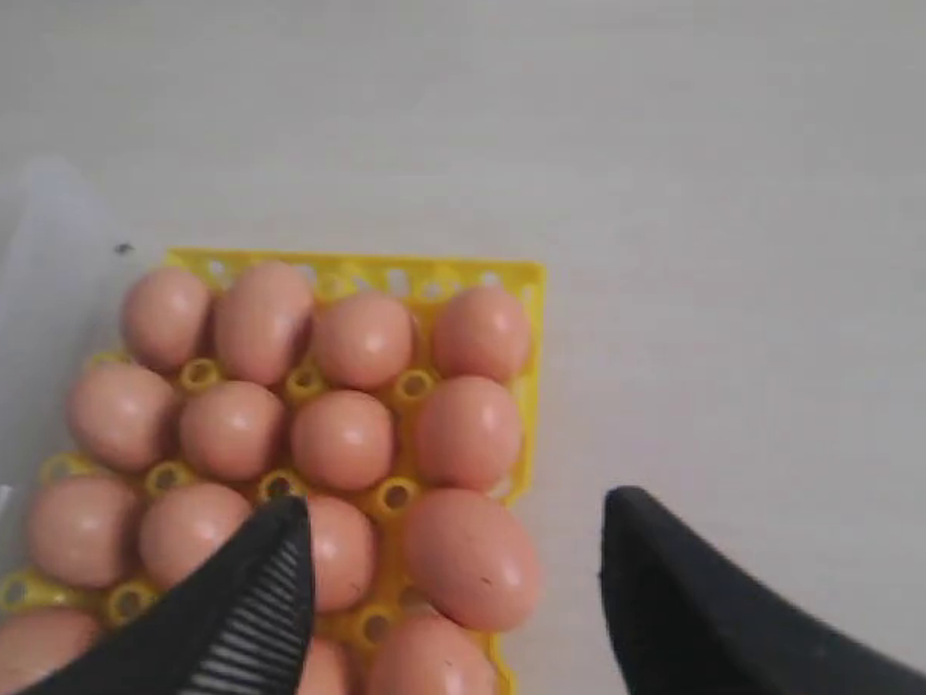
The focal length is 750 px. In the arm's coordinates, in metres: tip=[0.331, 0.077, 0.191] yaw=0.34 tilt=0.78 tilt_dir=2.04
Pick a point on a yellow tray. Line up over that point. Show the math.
Yellow tray: at (423, 282)
Where the gripper would land: (495, 614)
Gap right in the picture ≈ -0.033 m
Gap up in the picture ≈ 0.147 m
Picture right, in the arm's axes = (cos(yaw), sin(yaw)) = (cos(0.34), sin(0.34)) = (0.943, 0.333)
Picture up, in the arm's axes = (-sin(yaw), cos(yaw)) = (-0.333, 0.943)
Move = gap right × picture right + gap up × picture up = -0.033 × (0.943, 0.333) + 0.147 × (-0.333, 0.943) = (-0.080, 0.128) m
Goal = tip + move = (0.331, 0.077) + (-0.080, 0.128) = (0.251, 0.205) m
Length of the move = √((-0.080)² + 0.128²) = 0.151 m
Already lined up (within 0.02 m)? 0.151 ≥ 0.02, so no
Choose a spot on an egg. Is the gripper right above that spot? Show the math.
Egg: at (467, 429)
Where the gripper would land: (495, 614)
Gap right in the picture ≈ -0.009 m
Gap up in the picture ≈ 0.066 m
Picture right, in the arm's axes = (cos(yaw), sin(yaw)) = (cos(0.34), sin(0.34)) = (0.943, 0.333)
Picture up, in the arm's axes = (-sin(yaw), cos(yaw)) = (-0.333, 0.943)
Move = gap right × picture right + gap up × picture up = -0.009 × (0.943, 0.333) + 0.066 × (-0.333, 0.943) = (-0.030, 0.059) m
Goal = tip + move = (0.331, 0.077) + (-0.030, 0.059) = (0.301, 0.136) m
Length of the move = √((-0.030)² + 0.059²) = 0.066 m
Lined up (within 0.02 m)? 0.066 ≥ 0.02, so no
